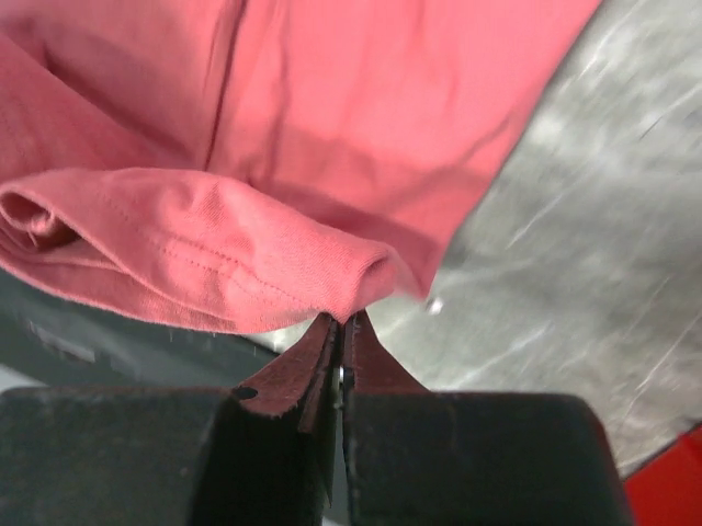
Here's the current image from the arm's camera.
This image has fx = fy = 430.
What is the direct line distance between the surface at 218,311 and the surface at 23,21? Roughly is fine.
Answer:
roughly 190 mm
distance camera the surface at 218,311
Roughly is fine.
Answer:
roughly 156 mm
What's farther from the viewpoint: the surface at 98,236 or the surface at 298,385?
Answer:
the surface at 98,236
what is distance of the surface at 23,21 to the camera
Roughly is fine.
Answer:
roughly 214 mm
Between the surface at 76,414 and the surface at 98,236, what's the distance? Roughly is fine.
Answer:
roughly 135 mm
